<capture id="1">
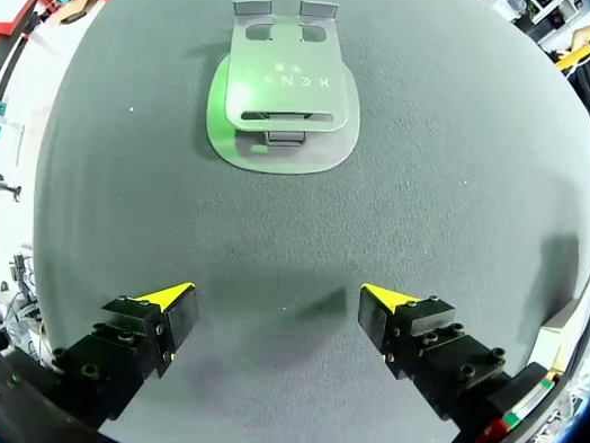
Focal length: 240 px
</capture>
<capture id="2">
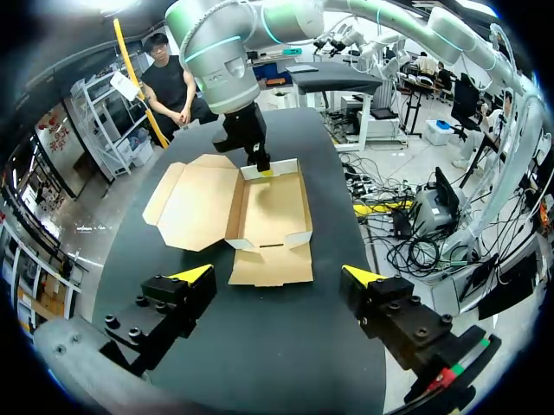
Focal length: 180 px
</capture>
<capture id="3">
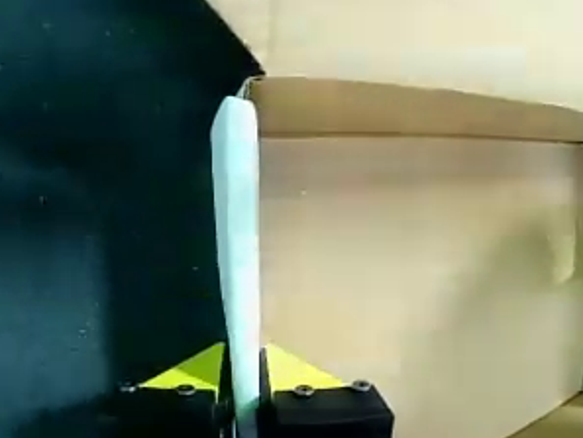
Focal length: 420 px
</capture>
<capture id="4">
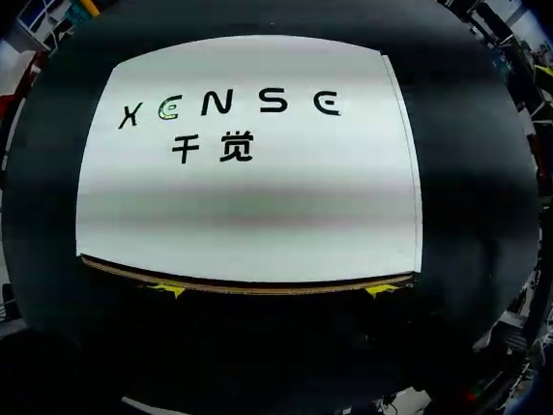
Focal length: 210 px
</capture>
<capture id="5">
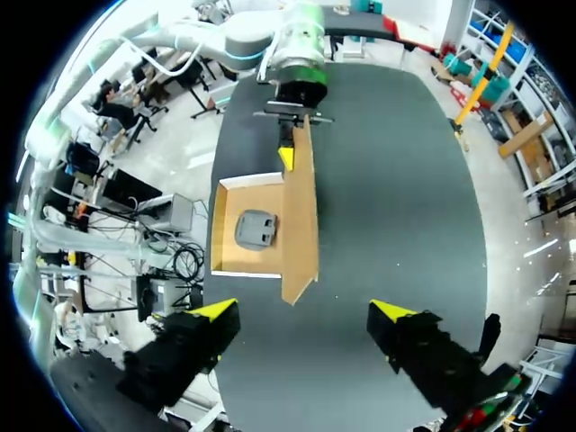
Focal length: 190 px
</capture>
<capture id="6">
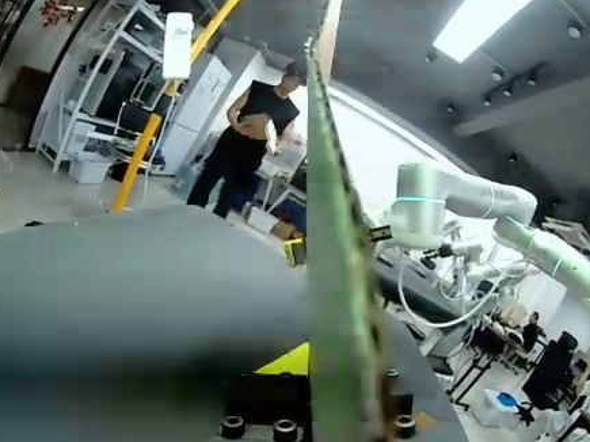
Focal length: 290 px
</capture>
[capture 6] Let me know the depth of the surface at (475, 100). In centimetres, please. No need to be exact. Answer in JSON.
{"value_cm": 328}
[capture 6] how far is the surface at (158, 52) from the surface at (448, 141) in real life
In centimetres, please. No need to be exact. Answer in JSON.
{"value_cm": 455}
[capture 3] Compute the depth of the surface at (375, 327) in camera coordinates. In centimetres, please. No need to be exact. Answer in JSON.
{"value_cm": 13}
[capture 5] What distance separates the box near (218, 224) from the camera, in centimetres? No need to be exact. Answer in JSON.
{"value_cm": 38}
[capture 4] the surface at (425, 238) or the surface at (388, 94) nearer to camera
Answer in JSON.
{"value": "surface at (388, 94)"}
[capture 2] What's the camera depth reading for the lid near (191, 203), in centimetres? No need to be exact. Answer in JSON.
{"value_cm": 33}
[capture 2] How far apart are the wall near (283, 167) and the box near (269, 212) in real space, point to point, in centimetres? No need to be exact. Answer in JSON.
{"value_cm": 12}
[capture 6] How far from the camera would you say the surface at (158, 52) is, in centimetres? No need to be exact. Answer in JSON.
{"value_cm": 251}
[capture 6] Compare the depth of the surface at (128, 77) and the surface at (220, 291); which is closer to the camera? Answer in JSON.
{"value": "surface at (220, 291)"}
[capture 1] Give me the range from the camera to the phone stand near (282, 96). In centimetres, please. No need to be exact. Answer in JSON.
{"value_cm": 10}
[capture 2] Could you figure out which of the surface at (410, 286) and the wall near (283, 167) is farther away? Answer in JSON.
{"value": "wall near (283, 167)"}
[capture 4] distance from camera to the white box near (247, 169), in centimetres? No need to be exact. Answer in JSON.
{"value_cm": 8}
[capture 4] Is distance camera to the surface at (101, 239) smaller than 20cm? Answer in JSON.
{"value": true}
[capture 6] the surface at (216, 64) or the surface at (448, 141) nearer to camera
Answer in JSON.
{"value": "surface at (216, 64)"}
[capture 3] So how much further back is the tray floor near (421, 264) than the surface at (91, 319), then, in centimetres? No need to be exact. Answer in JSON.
{"value_cm": 3}
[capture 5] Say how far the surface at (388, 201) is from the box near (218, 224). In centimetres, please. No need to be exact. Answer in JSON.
{"value_cm": 36}
